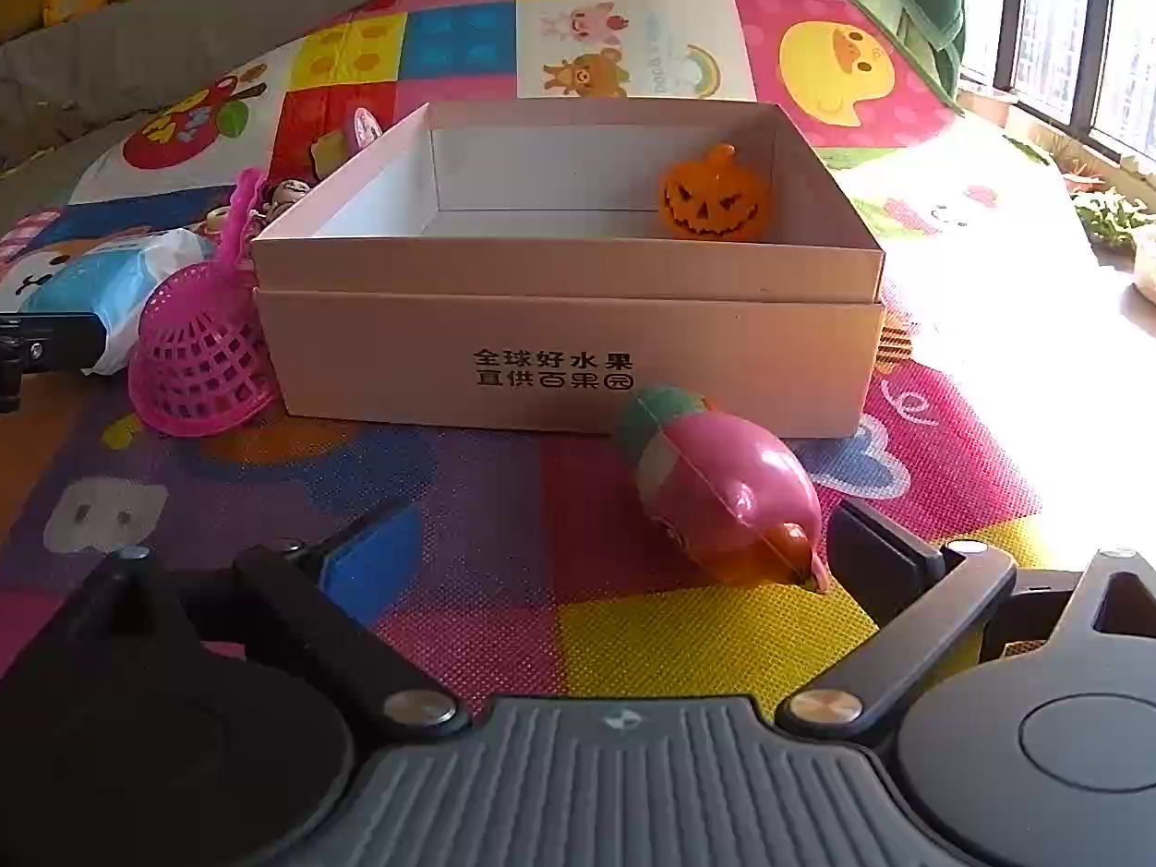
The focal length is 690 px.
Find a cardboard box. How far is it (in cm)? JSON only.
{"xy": [569, 353], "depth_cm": 21.1}
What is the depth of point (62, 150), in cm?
100.7
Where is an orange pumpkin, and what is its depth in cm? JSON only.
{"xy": [714, 198], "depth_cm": 33.3}
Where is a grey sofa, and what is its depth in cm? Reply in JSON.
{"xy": [198, 22], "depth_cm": 110.7}
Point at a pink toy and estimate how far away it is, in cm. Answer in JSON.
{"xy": [726, 492], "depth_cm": 14.7}
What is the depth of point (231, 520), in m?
0.185
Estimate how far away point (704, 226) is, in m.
0.335
